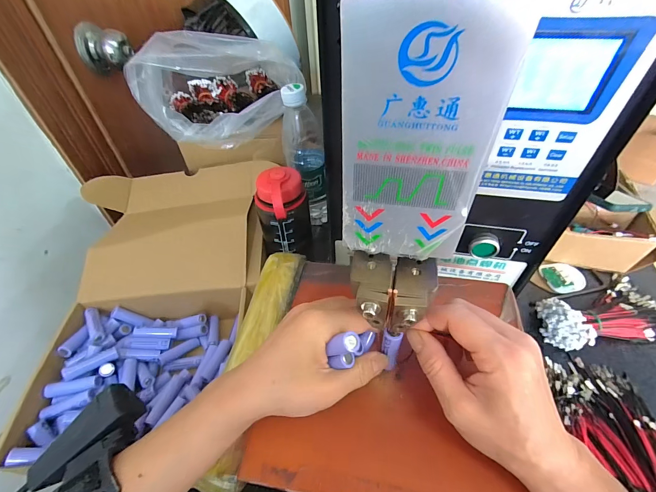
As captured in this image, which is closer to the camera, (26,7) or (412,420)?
(412,420)

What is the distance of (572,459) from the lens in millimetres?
182

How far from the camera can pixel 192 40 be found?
0.42 metres

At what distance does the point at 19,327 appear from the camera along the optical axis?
0.47 metres

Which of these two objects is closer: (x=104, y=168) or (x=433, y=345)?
(x=433, y=345)

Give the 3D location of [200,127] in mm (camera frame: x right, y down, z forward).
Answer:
(-186, -173, 460)

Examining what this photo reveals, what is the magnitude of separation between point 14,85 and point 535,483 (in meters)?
0.68

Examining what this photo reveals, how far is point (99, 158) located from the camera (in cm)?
54.7

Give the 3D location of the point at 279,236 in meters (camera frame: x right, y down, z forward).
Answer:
(-0.062, -0.012, 0.401)

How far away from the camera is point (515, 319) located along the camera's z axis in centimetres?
29.2

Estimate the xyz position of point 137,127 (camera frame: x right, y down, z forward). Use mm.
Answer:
(-372, -232, 612)

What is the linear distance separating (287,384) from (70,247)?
52.2 cm

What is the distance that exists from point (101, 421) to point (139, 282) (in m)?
0.29

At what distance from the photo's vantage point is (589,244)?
44.9cm

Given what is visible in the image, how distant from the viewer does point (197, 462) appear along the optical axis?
201 millimetres

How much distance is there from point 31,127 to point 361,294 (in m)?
0.55

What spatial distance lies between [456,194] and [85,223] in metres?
0.62

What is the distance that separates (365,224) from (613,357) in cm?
41.9

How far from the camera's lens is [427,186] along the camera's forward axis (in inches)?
6.20

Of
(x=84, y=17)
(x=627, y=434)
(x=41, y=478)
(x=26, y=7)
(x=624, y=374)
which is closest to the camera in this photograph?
(x=41, y=478)

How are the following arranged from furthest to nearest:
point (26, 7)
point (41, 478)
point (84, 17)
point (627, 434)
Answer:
point (84, 17) > point (26, 7) > point (627, 434) > point (41, 478)

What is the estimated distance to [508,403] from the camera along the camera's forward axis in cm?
17.8

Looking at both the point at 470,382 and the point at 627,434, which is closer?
the point at 470,382
